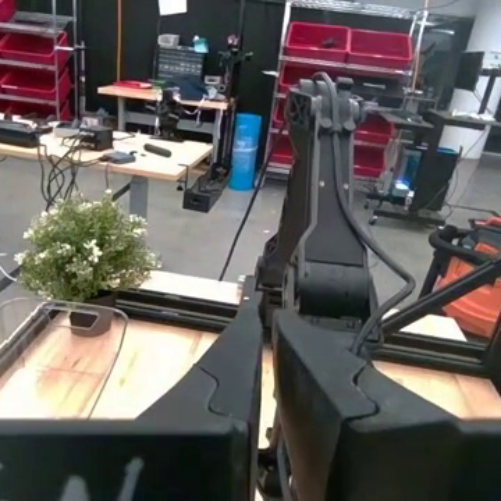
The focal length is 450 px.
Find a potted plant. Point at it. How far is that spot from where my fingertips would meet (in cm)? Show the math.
Where the fingertips would meet: at (268, 333), depth: about 11.0 cm
Potted plant: at (88, 259), depth: about 61.5 cm
Forward = object depth - fingertip depth = 61.5 - 11.0 = 50.5 cm
Right of the fingertips: about -19.9 cm
Down from the fingertips: about -1.2 cm
Total distance = sqrt(forward^2 + right^2 + down^2) = sqrt(50.5^2 + (-19.9)^2 + (-1.2)^2) = 54.3 cm
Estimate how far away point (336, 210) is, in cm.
42.7
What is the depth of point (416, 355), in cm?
73.8
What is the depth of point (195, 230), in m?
3.326
